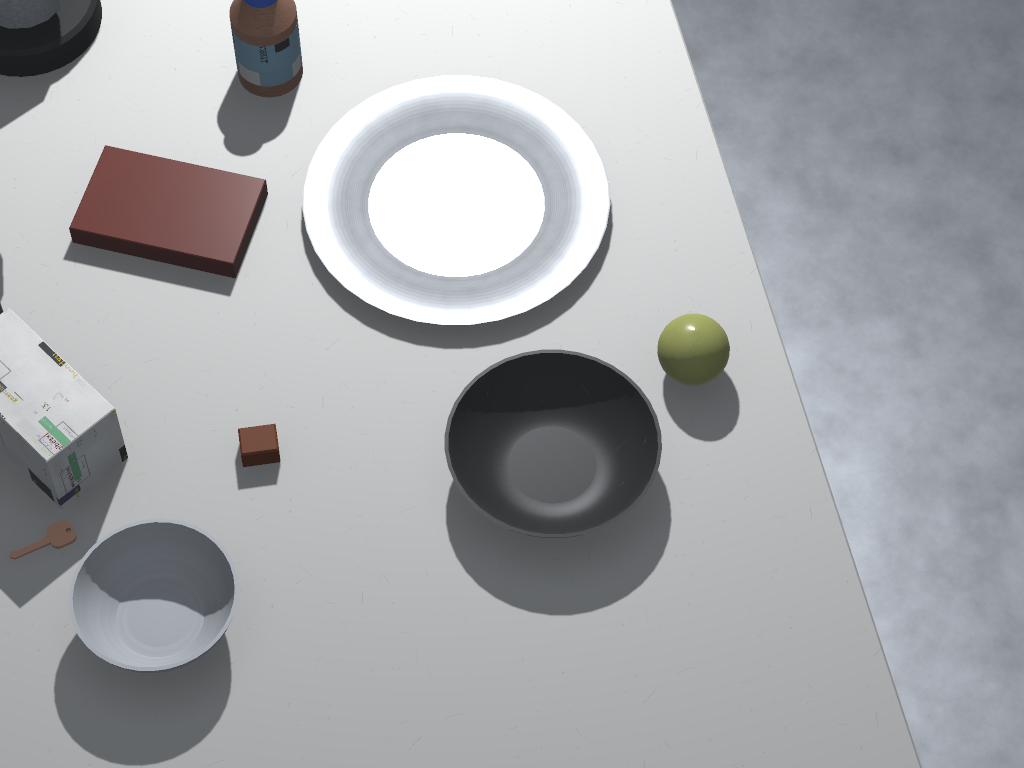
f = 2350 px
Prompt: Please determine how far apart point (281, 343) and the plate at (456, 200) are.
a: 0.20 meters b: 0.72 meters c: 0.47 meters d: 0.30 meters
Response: a: 0.20 meters

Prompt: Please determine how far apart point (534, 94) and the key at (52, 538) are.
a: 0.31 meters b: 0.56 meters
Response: b: 0.56 meters

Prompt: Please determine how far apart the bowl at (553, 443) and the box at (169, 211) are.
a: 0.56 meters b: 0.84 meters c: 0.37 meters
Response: c: 0.37 meters

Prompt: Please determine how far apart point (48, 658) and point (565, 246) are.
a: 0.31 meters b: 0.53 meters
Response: b: 0.53 meters

